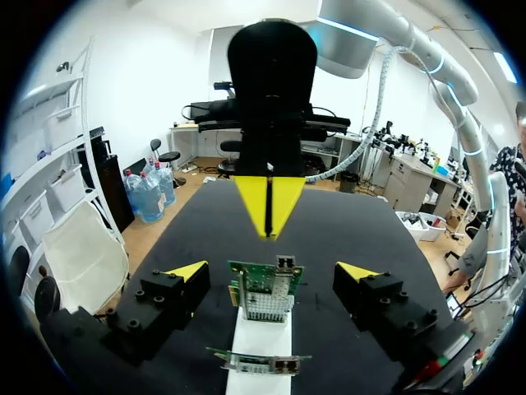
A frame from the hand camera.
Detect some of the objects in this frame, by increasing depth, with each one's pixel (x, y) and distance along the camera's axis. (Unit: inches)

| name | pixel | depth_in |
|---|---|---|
| green circuit board | [260, 278] | 5.9 |
| black stool | [227, 167] | 73.2 |
| black stool | [168, 157] | 73.6 |
| black trash can | [349, 180] | 86.9 |

